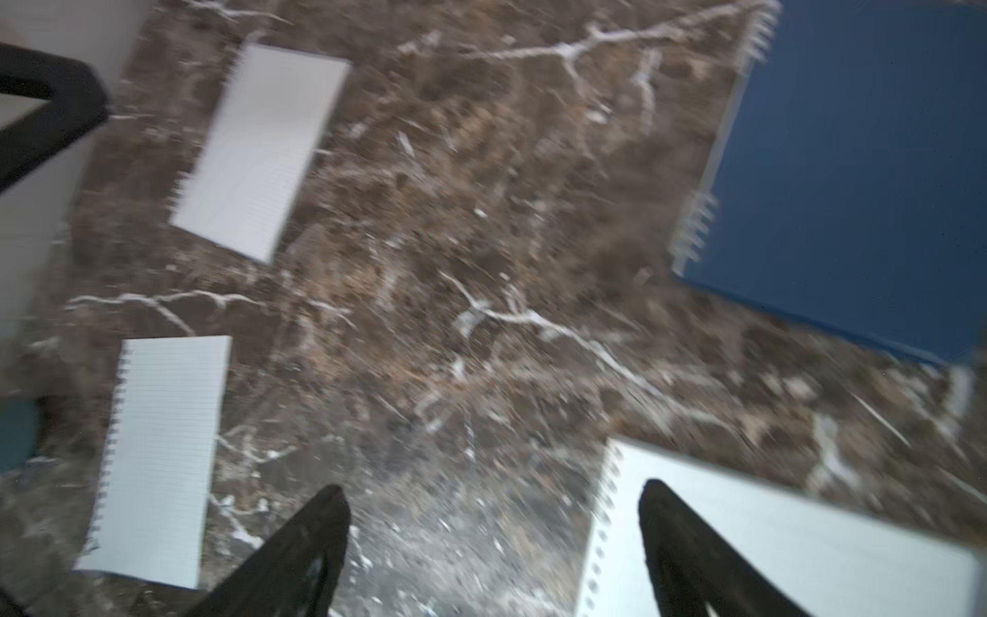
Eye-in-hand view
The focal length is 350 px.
The in-plane displacement between the gripper axis and the blue notebook at (855, 176) amounts to twenty-two centimetres to the right and six centimetres up.
The gripper's remaining advance to be level with the blue notebook at (855, 176) is sixteen centimetres.
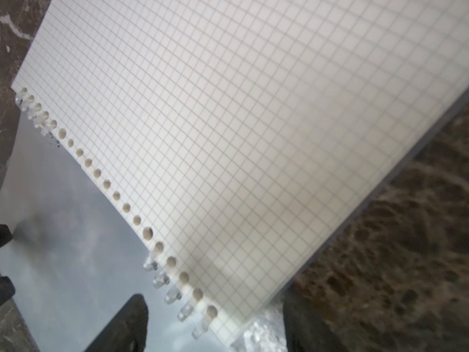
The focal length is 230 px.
The in-plane displacement between the gripper axis and the grid page at (241, 135) amounts to one centimetre to the right and six centimetres up.
The gripper's remaining advance to be level with the grid page at (241, 135) is three centimetres.
